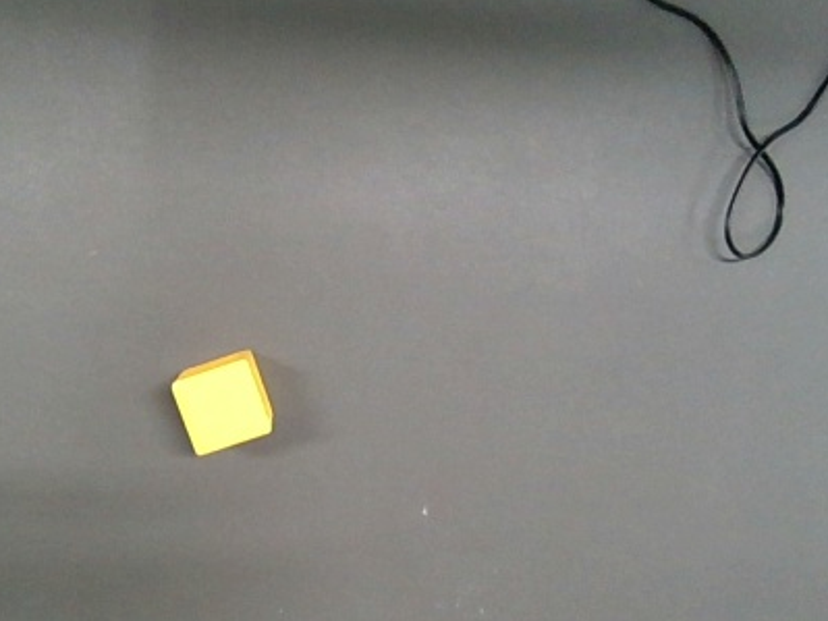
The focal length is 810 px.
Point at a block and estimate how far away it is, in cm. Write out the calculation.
Position in the image: (223, 401)
Opposite edges: (209, 362), (236, 442)
Apparent span = sqrt((236 - 209)^2 + (442 - 362)^2) = 84 px
Real span: about 5.3 cm
Depth = focal length * real span / apparent span = 810 * 5.3 / 84 = 51.1 cm
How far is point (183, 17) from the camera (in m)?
0.509
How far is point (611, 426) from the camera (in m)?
0.562
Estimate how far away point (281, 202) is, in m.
0.530
